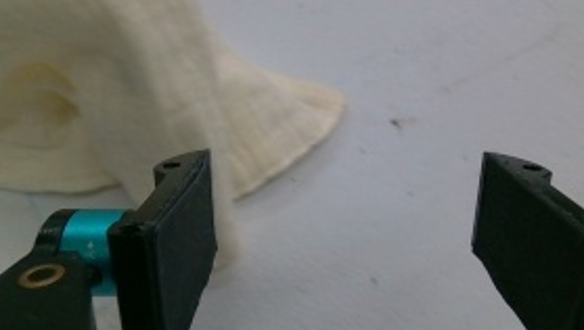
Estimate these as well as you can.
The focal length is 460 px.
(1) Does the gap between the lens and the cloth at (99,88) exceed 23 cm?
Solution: no
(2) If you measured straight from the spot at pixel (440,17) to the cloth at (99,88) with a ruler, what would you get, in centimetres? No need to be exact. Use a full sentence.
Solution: The estimated distance from the cloth at (99,88) to the spot at pixel (440,17) is 23 cm.
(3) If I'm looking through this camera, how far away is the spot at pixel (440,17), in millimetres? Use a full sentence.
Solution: Seen from the camera, the spot at pixel (440,17) lies at a depth of 295 mm.
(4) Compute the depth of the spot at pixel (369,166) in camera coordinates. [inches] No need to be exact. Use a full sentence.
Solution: The spot at pixel (369,166) sits 9 in from the camera.
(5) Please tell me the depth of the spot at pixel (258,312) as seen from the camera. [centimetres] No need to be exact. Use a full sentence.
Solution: In this image, the depth of the spot at pixel (258,312) is roughly 18 cm.
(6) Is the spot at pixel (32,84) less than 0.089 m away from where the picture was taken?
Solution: no
